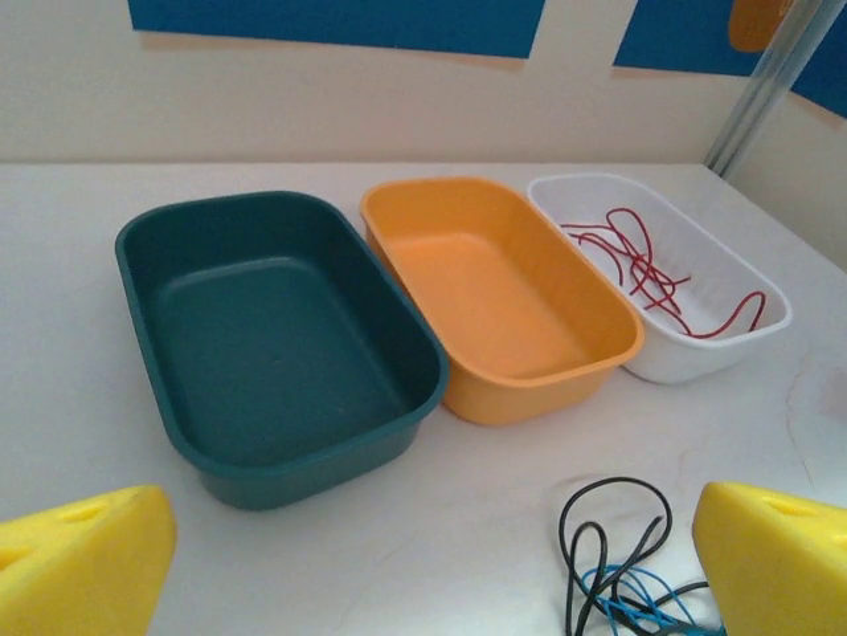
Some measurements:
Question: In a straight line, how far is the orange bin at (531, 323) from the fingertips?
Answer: 37.5 cm

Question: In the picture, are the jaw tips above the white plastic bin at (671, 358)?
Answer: no

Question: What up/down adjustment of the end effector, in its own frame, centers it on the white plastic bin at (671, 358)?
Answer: down 13.0 cm

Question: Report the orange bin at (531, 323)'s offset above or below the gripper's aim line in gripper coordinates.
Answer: down 13.1 cm

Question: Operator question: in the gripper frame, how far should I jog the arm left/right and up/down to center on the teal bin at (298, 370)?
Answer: left 9.4 cm, down 12.5 cm

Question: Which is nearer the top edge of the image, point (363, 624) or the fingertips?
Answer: the fingertips

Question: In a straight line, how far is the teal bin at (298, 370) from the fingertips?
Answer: 29.7 cm

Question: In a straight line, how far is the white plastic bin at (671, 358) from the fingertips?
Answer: 36.0 cm

